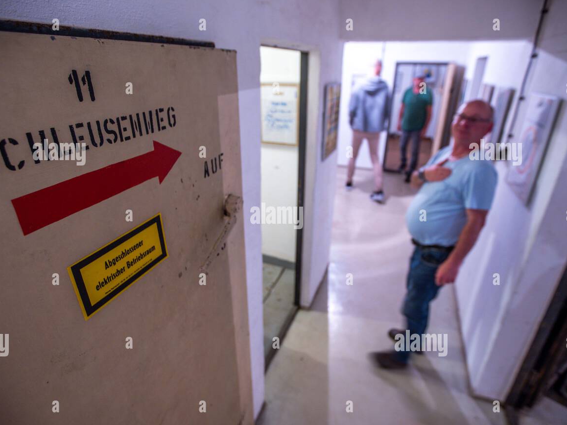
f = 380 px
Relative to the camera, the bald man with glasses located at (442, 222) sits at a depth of 79in.
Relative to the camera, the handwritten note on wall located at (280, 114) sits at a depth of 106in.
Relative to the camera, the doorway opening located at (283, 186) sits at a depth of 116in.
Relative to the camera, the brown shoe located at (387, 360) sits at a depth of 95in.
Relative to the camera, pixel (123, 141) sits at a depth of 40in.
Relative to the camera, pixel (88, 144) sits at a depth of 38in.
